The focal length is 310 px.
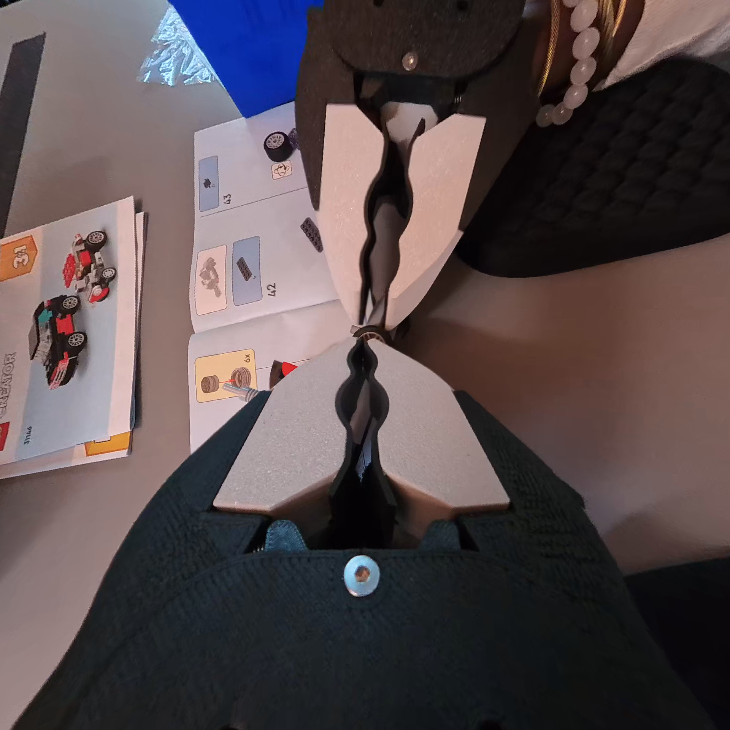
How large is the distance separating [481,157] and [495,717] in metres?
0.15

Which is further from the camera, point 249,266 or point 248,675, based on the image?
point 249,266

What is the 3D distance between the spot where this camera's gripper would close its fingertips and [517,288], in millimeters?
109

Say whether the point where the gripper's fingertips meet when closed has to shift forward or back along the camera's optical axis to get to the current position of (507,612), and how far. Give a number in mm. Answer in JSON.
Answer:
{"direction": "back", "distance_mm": 98}

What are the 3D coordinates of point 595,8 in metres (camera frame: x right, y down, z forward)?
(0.109, -0.168, 0.144)

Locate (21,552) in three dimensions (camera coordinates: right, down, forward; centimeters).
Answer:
(-21.4, 11.7, 19.1)

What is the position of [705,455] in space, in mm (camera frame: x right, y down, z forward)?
(164, 44, 148)

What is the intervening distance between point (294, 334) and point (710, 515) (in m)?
0.23

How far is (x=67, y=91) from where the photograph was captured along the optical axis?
1.057 ft

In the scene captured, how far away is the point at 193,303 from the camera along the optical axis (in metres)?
0.22

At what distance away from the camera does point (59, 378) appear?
0.723 ft

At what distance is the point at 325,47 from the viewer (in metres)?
0.12

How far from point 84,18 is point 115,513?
55.2cm

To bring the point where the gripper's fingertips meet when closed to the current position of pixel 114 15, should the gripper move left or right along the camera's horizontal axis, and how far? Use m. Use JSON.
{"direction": "left", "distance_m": 0.283}

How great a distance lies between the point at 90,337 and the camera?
22.7 cm

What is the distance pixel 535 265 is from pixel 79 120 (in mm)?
444

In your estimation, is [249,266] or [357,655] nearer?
[357,655]

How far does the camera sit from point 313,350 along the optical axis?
0.20 m

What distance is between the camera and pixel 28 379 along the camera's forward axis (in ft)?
0.74

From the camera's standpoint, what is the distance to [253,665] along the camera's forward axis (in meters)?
0.04

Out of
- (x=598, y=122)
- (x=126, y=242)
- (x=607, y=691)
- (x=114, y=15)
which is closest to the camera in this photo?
(x=607, y=691)

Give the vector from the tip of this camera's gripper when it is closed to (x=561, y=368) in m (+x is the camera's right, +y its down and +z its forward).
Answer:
(0.109, 0.012, 0.026)

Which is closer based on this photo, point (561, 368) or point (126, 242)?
point (561, 368)

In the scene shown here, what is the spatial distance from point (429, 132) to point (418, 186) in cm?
1.9

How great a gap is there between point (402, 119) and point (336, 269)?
0.243 ft

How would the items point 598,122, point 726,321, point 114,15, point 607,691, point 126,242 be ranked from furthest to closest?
point 114,15 → point 126,242 → point 598,122 → point 726,321 → point 607,691

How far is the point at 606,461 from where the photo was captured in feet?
0.50
